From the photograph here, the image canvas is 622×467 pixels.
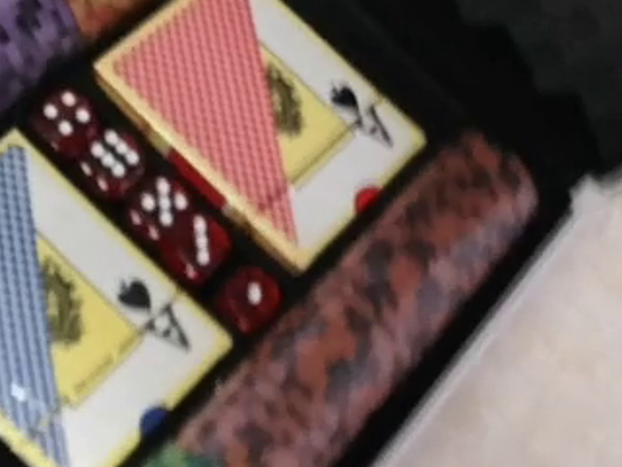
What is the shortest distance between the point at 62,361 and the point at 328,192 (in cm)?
9.6

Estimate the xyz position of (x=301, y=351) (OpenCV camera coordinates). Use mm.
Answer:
(-3, 33, 272)

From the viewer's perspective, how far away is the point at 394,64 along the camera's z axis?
0.322m

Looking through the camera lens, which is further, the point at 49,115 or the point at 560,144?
the point at 560,144

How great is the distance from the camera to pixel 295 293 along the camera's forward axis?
0.299 m

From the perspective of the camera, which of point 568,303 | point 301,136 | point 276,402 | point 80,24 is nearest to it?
point 276,402

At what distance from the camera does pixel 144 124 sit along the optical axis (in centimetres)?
30.2

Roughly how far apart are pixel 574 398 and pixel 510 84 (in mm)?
113

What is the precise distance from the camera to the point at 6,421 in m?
0.259

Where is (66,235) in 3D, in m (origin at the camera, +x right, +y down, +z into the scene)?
(-0.070, 0.001, 0.280)

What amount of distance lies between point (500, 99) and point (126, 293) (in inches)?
5.36

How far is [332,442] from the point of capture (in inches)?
10.56

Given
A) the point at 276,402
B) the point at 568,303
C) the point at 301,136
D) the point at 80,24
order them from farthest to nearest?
1. the point at 568,303
2. the point at 301,136
3. the point at 80,24
4. the point at 276,402

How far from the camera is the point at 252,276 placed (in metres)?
0.299

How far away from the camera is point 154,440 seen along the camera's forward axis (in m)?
0.269

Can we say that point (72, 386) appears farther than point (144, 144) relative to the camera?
No

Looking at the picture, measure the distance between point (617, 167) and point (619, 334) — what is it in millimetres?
78

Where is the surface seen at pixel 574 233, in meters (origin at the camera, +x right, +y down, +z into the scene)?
(0.099, 0.000, 0.363)

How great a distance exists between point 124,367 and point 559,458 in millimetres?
154

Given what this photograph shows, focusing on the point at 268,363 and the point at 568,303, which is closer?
the point at 268,363

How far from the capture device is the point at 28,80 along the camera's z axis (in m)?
0.286

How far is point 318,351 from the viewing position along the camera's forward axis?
0.892 feet

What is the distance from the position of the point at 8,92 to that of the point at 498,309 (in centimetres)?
16.2
